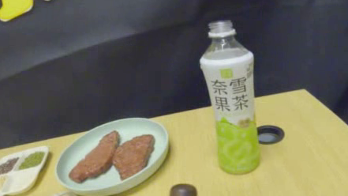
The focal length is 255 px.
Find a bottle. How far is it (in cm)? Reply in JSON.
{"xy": [232, 100], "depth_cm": 26.0}
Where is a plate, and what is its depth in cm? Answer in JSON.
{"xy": [112, 155], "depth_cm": 40.2}
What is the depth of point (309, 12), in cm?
49.4
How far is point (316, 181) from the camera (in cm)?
28.9
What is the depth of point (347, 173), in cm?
28.5
